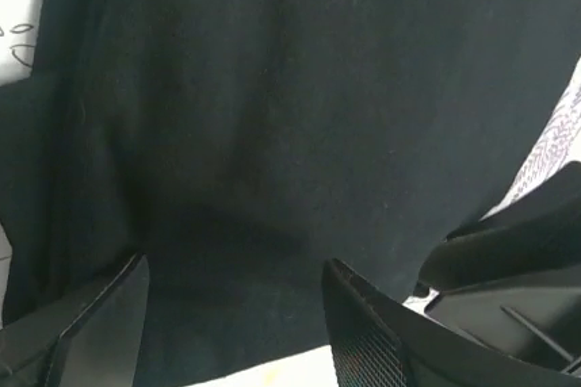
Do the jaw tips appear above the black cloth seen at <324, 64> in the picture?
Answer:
No.
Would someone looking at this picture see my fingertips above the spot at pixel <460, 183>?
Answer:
No.
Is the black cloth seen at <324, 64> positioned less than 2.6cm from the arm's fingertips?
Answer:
No.
